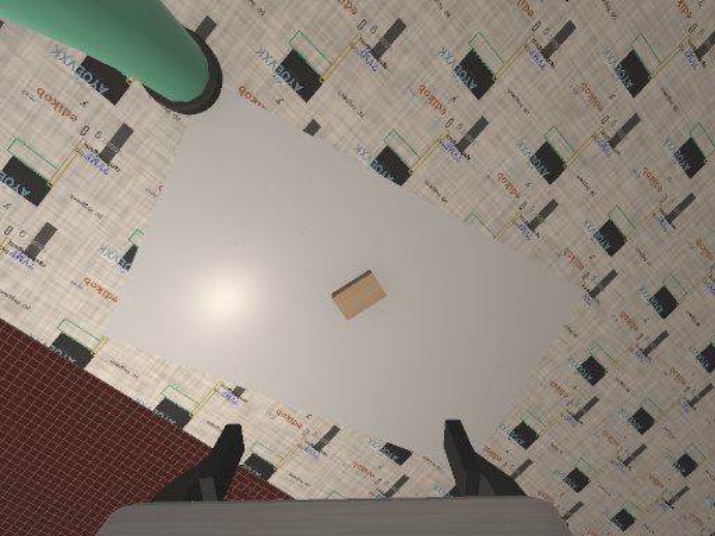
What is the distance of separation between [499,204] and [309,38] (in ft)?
1.11

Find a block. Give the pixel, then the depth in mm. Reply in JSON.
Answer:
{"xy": [358, 295], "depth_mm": 422}

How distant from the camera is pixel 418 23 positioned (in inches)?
14.94

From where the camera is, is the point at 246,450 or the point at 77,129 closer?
the point at 77,129

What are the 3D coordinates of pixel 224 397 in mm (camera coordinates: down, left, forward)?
(199, 205, 460)

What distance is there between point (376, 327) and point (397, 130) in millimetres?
284

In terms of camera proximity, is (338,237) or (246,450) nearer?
(338,237)

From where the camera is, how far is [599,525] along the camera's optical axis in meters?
0.60

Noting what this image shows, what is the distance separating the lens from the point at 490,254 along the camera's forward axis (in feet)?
1.49

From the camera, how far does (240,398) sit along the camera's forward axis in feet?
1.52

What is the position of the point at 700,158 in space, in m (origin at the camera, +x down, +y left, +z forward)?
(-0.168, -0.525, 0.457)

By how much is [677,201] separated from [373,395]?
57.0 cm

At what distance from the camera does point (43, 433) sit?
4.503 ft

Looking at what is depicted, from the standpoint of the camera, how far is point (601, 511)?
0.59m

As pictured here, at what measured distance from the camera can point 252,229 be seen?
1.347ft

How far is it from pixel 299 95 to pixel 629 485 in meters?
0.91

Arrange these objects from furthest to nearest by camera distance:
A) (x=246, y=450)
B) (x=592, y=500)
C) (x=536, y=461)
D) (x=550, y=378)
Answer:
(x=592, y=500) > (x=536, y=461) > (x=550, y=378) > (x=246, y=450)

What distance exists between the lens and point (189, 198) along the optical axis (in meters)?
0.39
